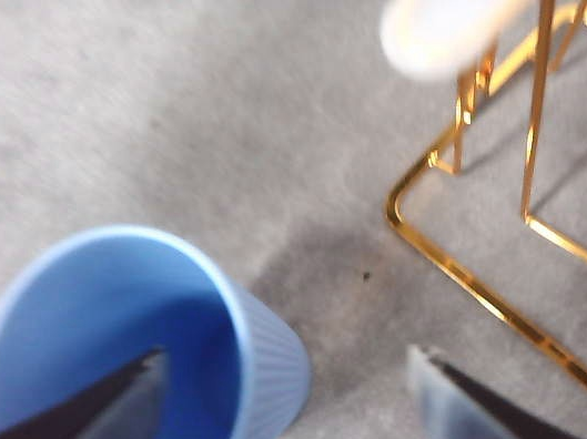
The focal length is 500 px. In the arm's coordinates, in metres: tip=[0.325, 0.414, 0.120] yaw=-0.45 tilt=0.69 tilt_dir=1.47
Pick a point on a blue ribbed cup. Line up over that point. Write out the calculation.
Blue ribbed cup: at (118, 291)
Spot straight below the gripper: (360, 394)
Gap right in the image ≈ -0.071 m
Gap up in the image ≈ 0.031 m
Image right, in the arm's axes = (cos(yaw), sin(yaw)) = (cos(-0.45), sin(-0.45)) = (0.900, -0.435)
Image up, in the arm's axes = (-sin(yaw), cos(yaw)) = (0.435, 0.900)
Move = gap right × image right + gap up × image up = -0.071 × (0.900, -0.435) + 0.031 × (0.435, 0.900) = (-0.050, 0.059) m
Goal = tip + move = (0.325, 0.414) + (-0.050, 0.059) = (0.275, 0.473) m
Distance to move = √((-0.050)² + 0.059²) = 0.077 m
Lined up before moving (within 0.02 m)? 0.077 ≥ 0.02, so no
